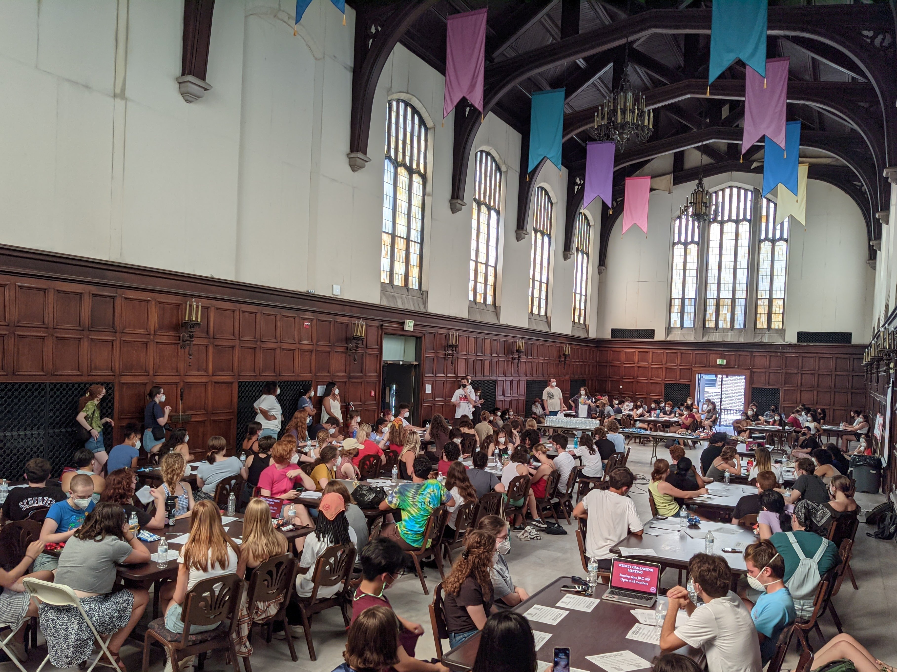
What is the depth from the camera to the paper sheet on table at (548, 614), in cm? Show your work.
Edges: (523, 614), (568, 611)
Physical span parallel to the image plane ~ 28.7 cm
Span in the image = sqrt((568 - 523)**2 + (614 - 611)**2) = 45 px
Focal length ~ 620 px
Distance = focal length * physical span / span in the image = 620 * 28.7 / 45 = 395.4 cm
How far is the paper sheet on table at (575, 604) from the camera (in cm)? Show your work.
Edges: (556, 605), (600, 599)
Physical span parallel to the image plane ~ 29.9 cm
Span in the image = sqrt((600 - 556)**2 + (605 - 599)**2) = 44 px
Distance = focal length * physical span / span in the image = 620 * 29.9 / 44 = 421.3 cm
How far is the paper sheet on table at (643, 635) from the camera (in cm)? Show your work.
Edges: (626, 634), (659, 640)
Physical span parallel to the image plane ~ 20.2 cm
Span in the image = sqrt((659 - 626)**2 + (640 - 634)**2) = 34 px
Distance = focal length * physical span / span in the image = 620 * 20.2 / 34 = 368.4 cm
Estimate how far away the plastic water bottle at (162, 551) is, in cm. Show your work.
Edges: (161, 537), (161, 568)
Physical span parallel to the image plane ~ 23.2 cm
Span in the image = 568 - 537 = 31 px
Distance = focal length * physical span / span in the image = 620 * 23.2 / 31 = 464.0 cm
